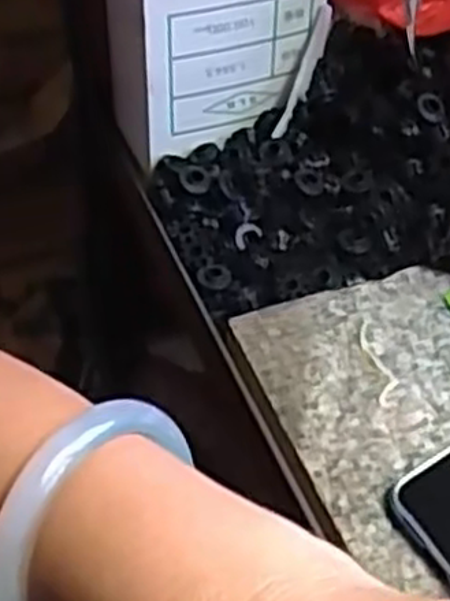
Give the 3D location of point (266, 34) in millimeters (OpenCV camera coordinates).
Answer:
(24, -157, 544)

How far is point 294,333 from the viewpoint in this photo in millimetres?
476

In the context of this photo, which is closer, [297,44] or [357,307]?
[357,307]

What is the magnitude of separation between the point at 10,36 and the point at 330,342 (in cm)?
68.0

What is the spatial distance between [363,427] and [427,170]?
174mm

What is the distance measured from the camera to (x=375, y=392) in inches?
17.66

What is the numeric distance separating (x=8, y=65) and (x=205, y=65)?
0.558 meters

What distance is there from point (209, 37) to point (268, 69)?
1.89 inches

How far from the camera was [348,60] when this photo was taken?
0.564 metres

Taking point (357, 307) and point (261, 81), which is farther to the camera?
point (261, 81)

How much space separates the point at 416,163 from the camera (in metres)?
0.538

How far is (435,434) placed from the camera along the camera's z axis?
1.417 feet

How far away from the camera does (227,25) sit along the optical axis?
53.0 centimetres

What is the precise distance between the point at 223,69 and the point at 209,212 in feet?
0.285

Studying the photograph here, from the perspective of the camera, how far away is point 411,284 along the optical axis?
50.5cm

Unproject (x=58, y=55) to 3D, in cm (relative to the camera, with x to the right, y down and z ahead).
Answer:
(-18.6, -27.3, 103.6)

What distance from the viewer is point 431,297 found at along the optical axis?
497 mm

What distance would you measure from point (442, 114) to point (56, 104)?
0.649 meters

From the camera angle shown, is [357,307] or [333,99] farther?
[333,99]

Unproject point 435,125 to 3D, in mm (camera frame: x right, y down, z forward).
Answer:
(121, -101, 531)

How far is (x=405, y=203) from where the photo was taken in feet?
1.726
